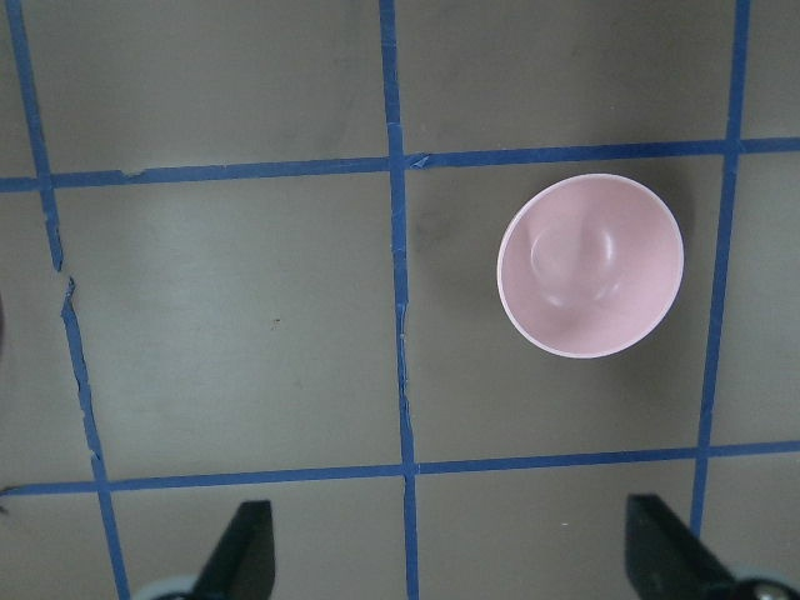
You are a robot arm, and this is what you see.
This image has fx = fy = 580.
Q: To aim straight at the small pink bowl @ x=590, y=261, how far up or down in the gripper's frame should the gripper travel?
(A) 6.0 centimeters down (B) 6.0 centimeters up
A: B
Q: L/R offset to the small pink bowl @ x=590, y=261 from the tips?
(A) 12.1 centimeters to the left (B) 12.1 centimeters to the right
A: B
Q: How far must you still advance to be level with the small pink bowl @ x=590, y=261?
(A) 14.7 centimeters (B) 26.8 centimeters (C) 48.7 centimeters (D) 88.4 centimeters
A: B
